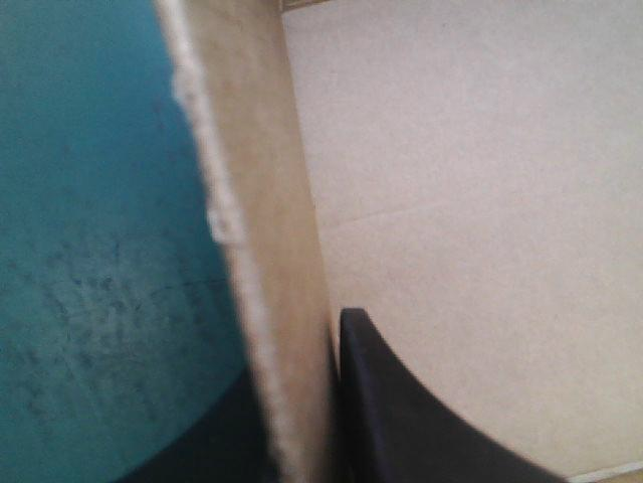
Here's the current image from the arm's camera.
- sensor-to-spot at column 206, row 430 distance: 0.07 metres
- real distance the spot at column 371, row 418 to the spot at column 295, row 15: 0.12 metres
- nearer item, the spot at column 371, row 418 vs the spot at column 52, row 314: the spot at column 371, row 418
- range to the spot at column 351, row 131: 0.16 metres
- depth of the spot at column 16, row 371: 0.17 metres
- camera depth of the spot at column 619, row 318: 0.17 metres
